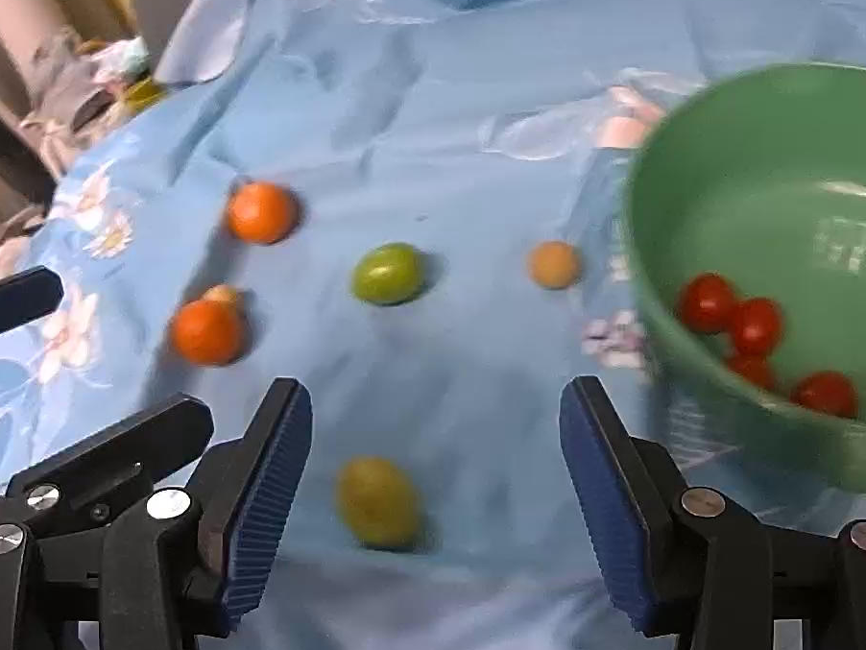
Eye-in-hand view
If I poke the right side of the yellow-green fruit at (x=376, y=494), as seen in the image, does it move closer to the yellow fruit at (x=552, y=260)?
no
If someone meant to list the green fruit at (x=387, y=274) and the yellow fruit at (x=552, y=260) from left to right but mistakenly went right to left, which would they name first, the yellow fruit at (x=552, y=260) or the green fruit at (x=387, y=274)?
the yellow fruit
